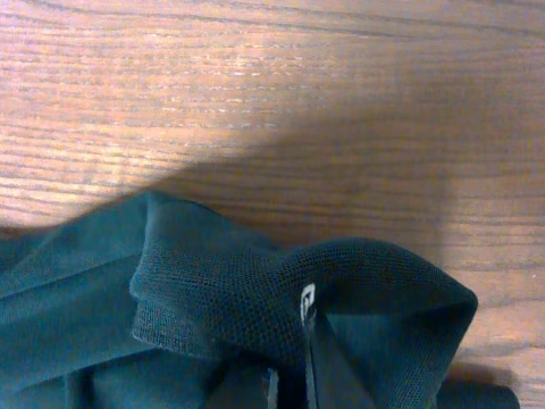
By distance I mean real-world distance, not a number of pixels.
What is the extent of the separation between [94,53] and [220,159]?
0.353ft

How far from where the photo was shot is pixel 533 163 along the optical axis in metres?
0.196

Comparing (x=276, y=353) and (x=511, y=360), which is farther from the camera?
(x=511, y=360)

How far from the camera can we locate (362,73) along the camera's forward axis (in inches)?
8.34

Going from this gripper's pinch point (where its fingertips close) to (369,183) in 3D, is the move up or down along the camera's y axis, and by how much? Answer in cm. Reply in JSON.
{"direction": "up", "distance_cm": 4.7}

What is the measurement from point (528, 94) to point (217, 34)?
185mm

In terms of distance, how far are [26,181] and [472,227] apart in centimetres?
27.4

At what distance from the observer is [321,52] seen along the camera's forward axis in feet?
0.709

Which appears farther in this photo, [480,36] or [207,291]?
[480,36]

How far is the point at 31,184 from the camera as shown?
0.794 ft

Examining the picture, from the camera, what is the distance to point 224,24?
0.226 meters

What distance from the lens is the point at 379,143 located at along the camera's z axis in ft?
0.687

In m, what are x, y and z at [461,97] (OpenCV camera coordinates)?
(0.108, -0.061, 0.203)

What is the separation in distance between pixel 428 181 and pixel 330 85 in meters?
0.079

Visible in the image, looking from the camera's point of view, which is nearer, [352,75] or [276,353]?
[276,353]

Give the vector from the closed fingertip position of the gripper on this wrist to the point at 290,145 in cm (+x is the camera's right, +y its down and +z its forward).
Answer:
(0.6, -6.9, 12.2)

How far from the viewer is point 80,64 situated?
23.9cm

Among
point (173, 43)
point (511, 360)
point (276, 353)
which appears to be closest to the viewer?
point (276, 353)

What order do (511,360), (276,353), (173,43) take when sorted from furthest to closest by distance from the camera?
(173,43)
(511,360)
(276,353)

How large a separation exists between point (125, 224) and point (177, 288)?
14.2 centimetres

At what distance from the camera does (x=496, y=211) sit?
0.198 m

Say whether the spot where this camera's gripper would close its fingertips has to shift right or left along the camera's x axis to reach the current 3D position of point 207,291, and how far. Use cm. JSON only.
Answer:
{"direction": "left", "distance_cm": 2.1}

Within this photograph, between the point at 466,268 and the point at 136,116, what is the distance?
215 mm

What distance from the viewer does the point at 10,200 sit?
24.4cm

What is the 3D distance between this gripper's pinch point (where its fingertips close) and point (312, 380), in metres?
0.036

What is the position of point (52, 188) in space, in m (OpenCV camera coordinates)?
(-0.138, -0.010, 0.239)

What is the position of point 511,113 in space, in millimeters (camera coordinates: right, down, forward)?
(135, -52, 199)
